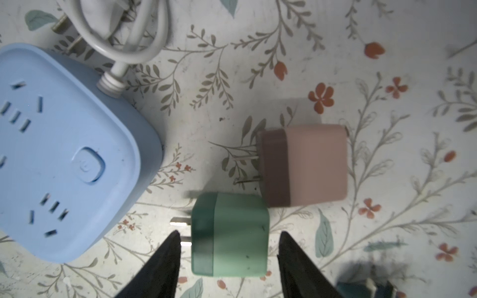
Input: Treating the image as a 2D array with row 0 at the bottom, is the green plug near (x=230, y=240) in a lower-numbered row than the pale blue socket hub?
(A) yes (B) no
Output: (A)
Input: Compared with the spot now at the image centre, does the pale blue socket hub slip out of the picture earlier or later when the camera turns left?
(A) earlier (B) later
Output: (B)
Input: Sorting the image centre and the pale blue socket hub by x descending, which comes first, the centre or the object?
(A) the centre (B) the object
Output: (A)
